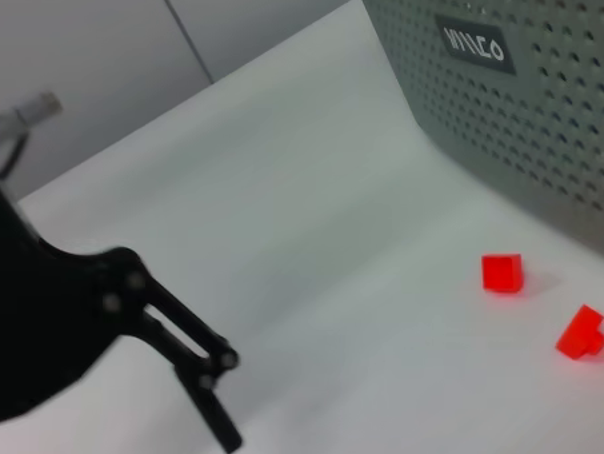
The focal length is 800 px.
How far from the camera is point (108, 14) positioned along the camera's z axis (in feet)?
2.486

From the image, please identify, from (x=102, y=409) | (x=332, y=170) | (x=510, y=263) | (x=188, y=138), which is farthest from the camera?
(x=188, y=138)

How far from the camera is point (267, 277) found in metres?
0.466

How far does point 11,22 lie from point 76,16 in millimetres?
56

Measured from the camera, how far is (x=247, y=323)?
439mm

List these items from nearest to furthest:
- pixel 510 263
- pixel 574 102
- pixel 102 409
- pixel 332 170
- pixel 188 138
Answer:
1. pixel 574 102
2. pixel 510 263
3. pixel 102 409
4. pixel 332 170
5. pixel 188 138

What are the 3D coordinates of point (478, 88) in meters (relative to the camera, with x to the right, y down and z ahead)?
(0.080, -0.063, 0.365)

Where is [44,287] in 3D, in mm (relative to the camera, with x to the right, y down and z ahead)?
(-79, 19, 252)

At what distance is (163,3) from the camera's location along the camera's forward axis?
766 millimetres

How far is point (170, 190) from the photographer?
613mm

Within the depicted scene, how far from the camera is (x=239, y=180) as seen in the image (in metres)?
0.574

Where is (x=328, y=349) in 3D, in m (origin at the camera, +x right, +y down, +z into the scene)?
(0.013, 0.060, 0.395)

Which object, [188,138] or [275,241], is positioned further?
[188,138]

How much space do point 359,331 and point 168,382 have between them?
10.9 centimetres

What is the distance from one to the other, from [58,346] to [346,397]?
0.491 feet

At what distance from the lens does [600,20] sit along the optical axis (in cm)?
25.6

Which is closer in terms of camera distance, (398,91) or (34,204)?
(398,91)

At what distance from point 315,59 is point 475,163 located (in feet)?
0.958

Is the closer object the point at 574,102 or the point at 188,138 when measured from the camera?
the point at 574,102

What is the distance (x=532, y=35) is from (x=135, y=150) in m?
0.473

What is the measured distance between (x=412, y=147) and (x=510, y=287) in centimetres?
16.2

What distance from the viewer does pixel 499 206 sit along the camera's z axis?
0.421 metres

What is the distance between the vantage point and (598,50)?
266mm
